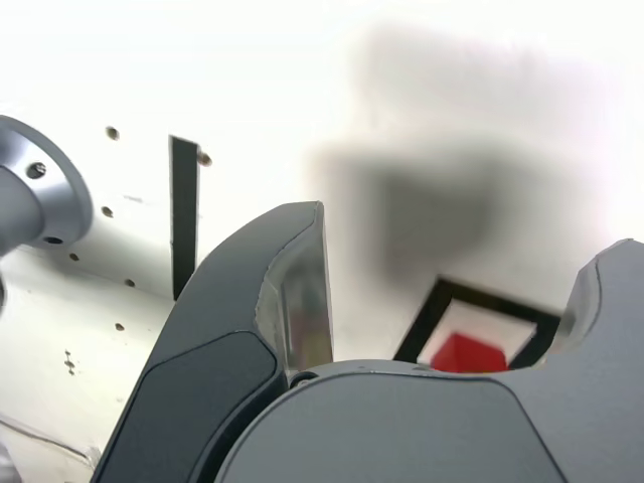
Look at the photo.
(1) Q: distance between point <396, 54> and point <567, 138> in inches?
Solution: distance from point <396, 54> to point <567, 138> is roughly 3.8 in
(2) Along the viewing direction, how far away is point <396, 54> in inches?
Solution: The distance between the lens and point <396, 54> is 7.7 in.
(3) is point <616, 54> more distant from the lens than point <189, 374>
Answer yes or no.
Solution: Yes.
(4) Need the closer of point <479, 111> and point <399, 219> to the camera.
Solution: The nearer to the camera, of point <479, 111> and point <399, 219>, is point <479, 111>.
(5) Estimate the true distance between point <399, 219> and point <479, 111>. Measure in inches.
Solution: The estimated distance from point <479, 111> to point <399, 219> is 3.0 in.
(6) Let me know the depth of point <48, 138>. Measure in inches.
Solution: The distance between the camera and point <48, 138> comes out to 10.5 in.
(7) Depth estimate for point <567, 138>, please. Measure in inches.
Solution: Along the camera's viewing axis, point <567, 138> is 7.8 in out.
